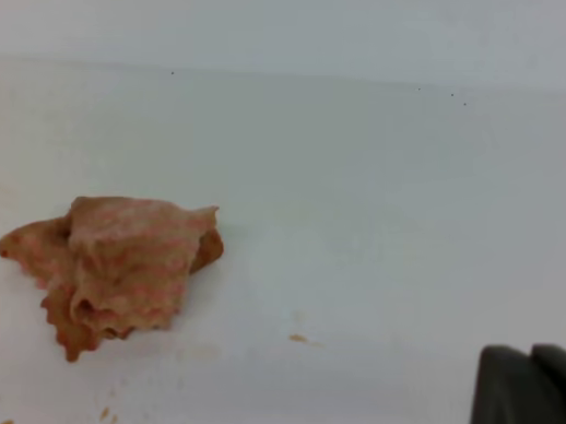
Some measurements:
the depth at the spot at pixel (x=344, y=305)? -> 317 mm
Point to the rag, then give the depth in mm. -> (x=116, y=268), 289 mm
